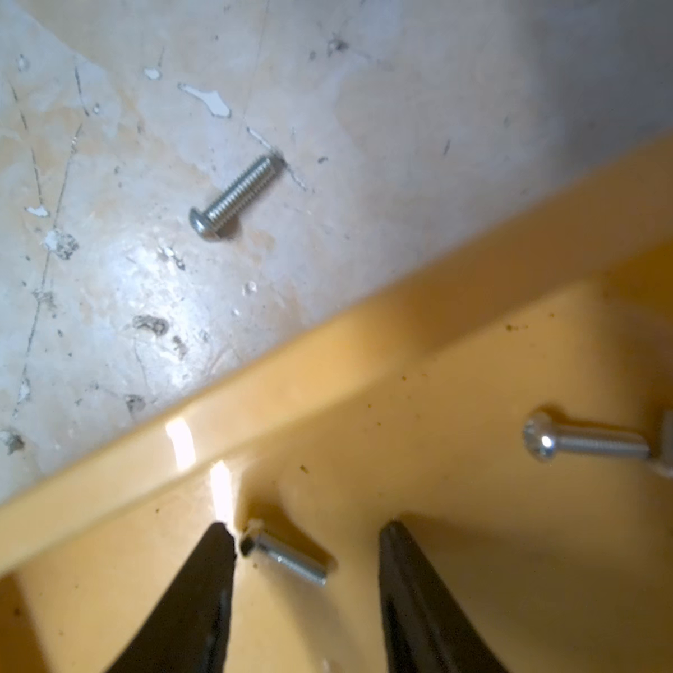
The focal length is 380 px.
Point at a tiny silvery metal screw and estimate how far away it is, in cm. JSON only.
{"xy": [239, 194], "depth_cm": 9.0}
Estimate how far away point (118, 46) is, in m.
0.093
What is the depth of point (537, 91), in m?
0.079
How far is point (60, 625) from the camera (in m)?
0.115
